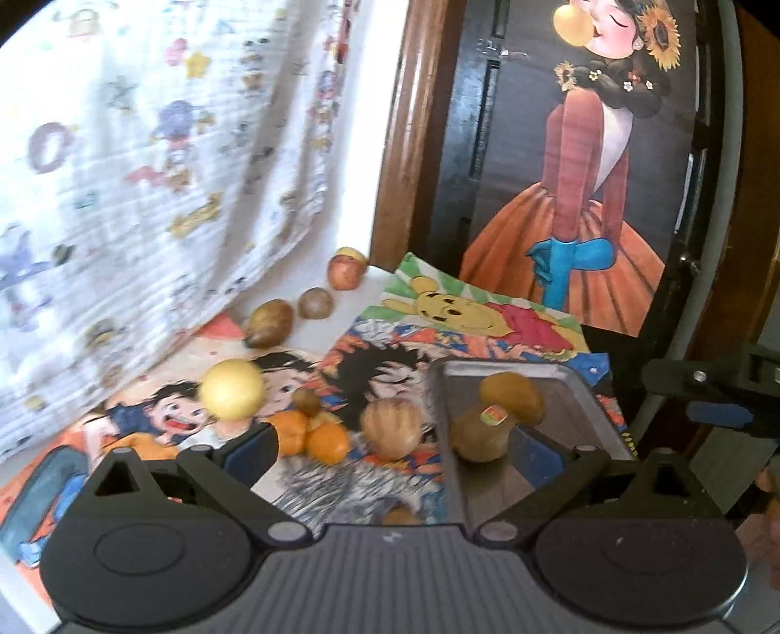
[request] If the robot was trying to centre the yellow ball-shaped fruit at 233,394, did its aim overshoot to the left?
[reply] No
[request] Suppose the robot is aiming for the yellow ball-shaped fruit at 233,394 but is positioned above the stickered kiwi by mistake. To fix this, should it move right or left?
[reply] Left
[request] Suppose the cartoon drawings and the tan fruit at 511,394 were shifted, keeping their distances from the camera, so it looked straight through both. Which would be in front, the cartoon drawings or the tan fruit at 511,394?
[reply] The tan fruit
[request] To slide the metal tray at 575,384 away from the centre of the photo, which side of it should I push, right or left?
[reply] Left
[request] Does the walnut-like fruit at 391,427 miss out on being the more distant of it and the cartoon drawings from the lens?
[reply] Yes
